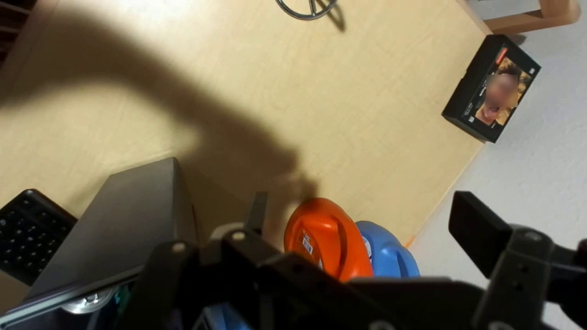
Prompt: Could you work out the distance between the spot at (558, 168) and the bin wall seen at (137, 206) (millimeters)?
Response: 799

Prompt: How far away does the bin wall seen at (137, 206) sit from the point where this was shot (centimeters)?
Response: 43.3

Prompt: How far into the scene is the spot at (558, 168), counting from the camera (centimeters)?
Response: 70.2

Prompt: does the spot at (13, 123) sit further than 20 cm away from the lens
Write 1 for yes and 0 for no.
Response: 1

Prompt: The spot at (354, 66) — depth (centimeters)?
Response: 67.7

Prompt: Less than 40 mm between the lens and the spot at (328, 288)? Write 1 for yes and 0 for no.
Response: 0

